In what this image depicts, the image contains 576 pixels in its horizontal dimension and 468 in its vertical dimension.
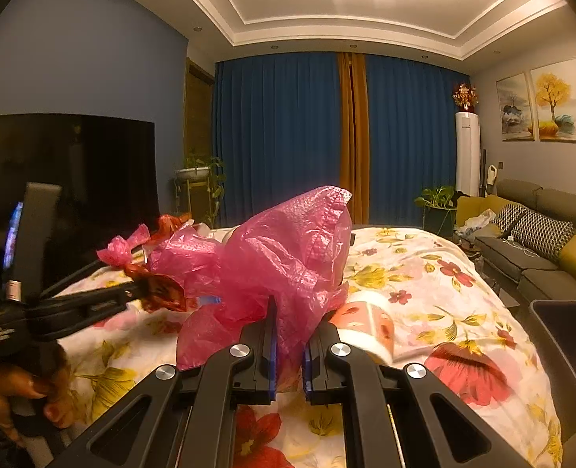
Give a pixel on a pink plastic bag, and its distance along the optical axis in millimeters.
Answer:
(285, 254), 108 millimeters

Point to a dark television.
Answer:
(72, 166)

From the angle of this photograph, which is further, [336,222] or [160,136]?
[160,136]

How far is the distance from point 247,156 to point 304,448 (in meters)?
3.158

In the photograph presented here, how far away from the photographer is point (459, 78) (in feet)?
7.513

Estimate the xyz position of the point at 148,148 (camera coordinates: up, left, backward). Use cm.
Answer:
(62.8, 99.9, -147.8)

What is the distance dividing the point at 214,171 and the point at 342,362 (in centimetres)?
228.7

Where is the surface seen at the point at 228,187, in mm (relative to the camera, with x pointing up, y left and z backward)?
(619, 795, -3145)

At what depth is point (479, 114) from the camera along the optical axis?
2.223 metres

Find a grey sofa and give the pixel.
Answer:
(510,255)

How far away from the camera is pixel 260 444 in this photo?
0.394 ft

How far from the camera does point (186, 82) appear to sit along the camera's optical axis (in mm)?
2131

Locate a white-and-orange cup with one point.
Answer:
[369, 325]

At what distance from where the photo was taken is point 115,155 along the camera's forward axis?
1167mm

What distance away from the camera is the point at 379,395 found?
5.3 cm

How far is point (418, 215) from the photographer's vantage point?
2.887 meters

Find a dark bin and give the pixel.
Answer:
(570,341)

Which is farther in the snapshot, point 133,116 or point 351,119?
point 351,119

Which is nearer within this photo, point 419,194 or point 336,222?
point 336,222

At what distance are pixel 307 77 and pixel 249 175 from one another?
59.64 inches

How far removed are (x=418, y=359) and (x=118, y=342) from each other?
0.306 metres

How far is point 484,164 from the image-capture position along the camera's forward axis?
92.65 inches
